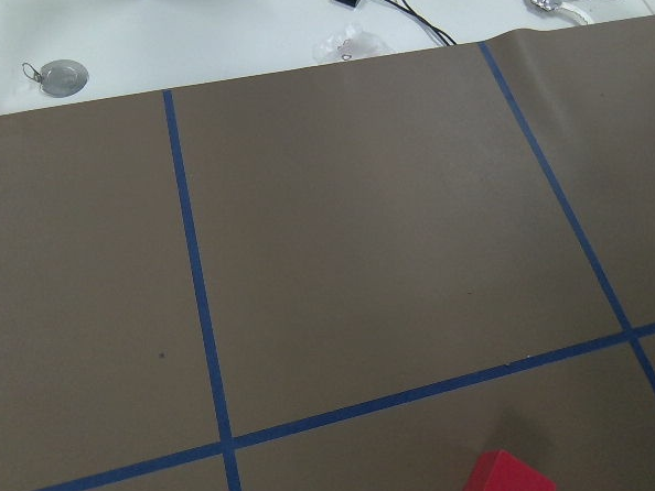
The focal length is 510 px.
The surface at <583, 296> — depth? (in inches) 20.8
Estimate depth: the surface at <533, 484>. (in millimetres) 406
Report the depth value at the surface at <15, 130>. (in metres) 0.568
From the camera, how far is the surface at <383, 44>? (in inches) 29.6
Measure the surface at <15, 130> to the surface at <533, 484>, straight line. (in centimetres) 62.3
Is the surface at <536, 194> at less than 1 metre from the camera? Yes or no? yes
